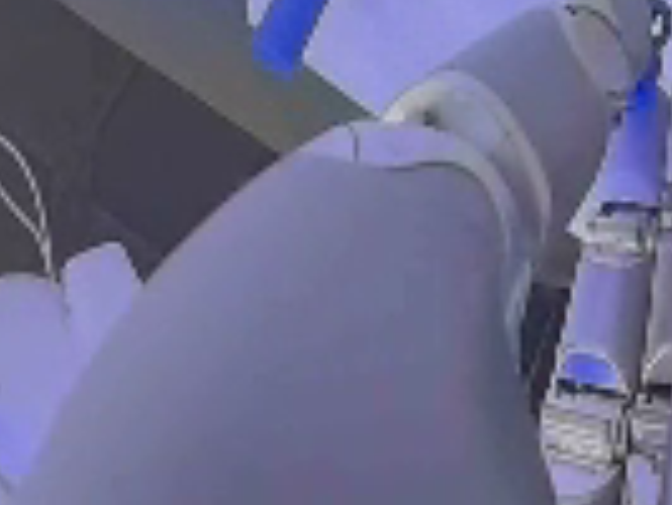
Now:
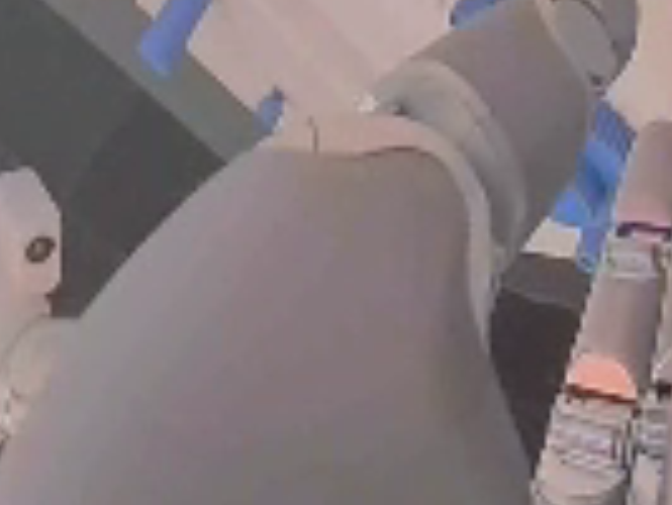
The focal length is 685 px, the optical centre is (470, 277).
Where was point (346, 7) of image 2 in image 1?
out of view
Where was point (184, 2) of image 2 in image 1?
out of view
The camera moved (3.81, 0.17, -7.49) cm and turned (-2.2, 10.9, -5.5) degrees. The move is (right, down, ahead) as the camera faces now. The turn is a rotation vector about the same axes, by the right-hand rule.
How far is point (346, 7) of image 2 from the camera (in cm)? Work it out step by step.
In image 1: out of view, so can't triangulate
Estimated depth ~ 24.3 cm
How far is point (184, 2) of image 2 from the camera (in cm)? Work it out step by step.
In image 1: out of view, so can't triangulate
Estimated depth ~ 26.1 cm
